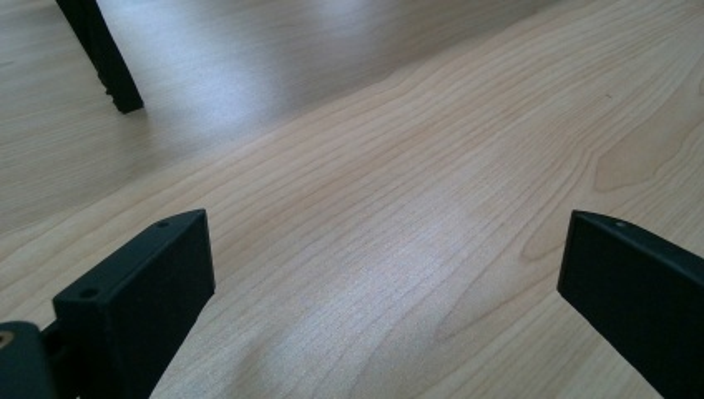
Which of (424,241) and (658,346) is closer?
(658,346)

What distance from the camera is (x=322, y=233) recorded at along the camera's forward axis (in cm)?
15.8

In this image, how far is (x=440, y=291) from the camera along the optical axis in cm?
14.2

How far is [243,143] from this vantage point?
0.633 feet

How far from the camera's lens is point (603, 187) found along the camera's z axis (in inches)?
7.05

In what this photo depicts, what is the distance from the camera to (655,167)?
0.620 feet

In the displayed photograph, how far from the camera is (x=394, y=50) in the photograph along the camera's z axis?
0.843 feet

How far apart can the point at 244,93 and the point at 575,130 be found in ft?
0.64

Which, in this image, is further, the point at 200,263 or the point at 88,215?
the point at 88,215

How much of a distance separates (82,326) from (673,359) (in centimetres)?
10.0

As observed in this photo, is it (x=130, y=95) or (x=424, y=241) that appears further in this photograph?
(x=130, y=95)

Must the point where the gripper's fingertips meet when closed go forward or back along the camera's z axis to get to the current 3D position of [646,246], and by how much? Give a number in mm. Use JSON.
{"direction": "back", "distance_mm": 44}

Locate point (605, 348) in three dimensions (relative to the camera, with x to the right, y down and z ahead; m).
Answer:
(0.091, 0.054, 0.129)

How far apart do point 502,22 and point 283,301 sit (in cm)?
28.0

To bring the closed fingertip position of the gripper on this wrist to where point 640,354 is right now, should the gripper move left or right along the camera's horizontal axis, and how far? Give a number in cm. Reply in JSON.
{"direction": "right", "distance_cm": 4.7}

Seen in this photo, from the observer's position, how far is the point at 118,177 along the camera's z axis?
0.18 meters

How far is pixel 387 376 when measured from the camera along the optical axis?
0.12 metres

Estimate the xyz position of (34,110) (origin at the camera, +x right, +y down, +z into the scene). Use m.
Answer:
(-0.184, -0.052, 0.207)

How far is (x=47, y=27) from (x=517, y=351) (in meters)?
0.36

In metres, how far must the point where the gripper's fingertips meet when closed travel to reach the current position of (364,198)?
0.06

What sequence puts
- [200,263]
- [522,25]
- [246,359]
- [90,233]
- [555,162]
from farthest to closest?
[522,25] → [555,162] → [90,233] → [246,359] → [200,263]

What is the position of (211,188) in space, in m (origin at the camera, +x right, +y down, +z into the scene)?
(-0.067, -0.005, 0.173)

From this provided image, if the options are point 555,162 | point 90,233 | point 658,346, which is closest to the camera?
point 658,346

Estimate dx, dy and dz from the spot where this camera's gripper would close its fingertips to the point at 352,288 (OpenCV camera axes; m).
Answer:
(-0.009, 0.027, 0.029)

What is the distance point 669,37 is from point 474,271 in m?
0.29

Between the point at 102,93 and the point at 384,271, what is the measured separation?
20.3cm

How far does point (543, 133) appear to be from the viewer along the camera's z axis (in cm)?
20.4
